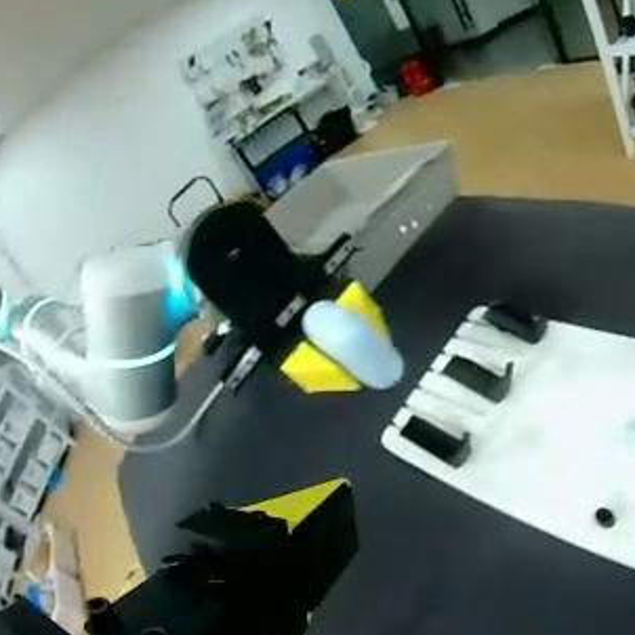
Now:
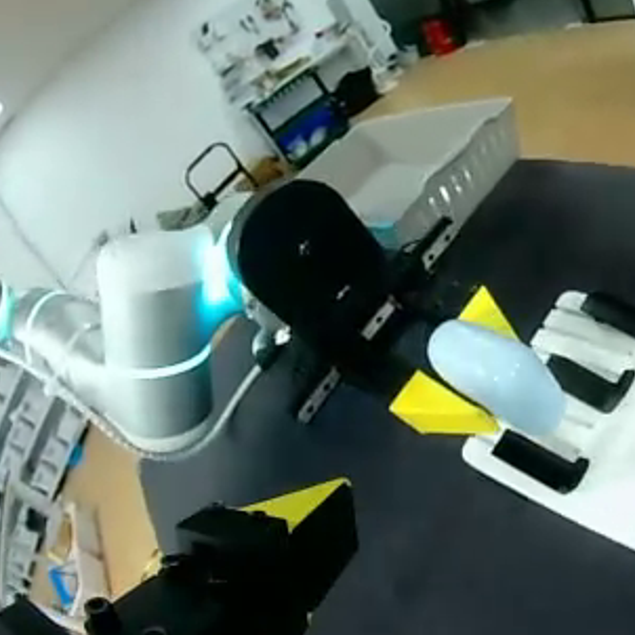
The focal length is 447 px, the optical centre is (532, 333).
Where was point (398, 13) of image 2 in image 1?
[378, 53]
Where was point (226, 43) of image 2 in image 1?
[211, 76]
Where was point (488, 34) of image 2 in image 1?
[465, 75]
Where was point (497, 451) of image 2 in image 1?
[404, 433]
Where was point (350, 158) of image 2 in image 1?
[314, 195]
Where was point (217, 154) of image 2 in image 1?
[199, 187]
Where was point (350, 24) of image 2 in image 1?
[331, 62]
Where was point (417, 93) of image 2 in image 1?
[395, 133]
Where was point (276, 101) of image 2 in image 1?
[258, 138]
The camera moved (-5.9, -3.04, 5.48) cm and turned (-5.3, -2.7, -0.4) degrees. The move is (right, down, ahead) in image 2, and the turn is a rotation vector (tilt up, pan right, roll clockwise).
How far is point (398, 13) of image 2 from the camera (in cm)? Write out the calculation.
In image 1: (378, 53)
Lens distortion: too large to triangulate
Estimated depth ≈ 385.1 cm
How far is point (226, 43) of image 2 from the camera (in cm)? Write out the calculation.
In image 1: (211, 76)
Lens distortion: too large to triangulate
Estimated depth ≈ 282.4 cm
